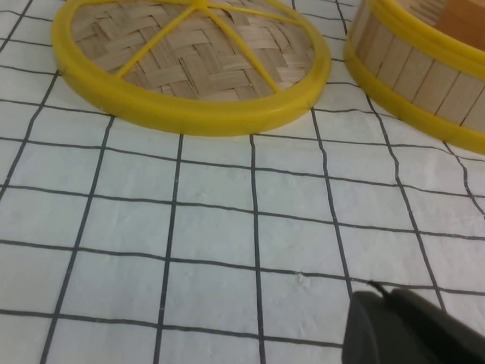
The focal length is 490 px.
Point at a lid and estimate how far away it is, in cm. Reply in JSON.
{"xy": [193, 60], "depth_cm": 34.6}
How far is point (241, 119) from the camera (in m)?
0.327
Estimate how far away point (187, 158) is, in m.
0.312
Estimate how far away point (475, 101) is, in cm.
34.1
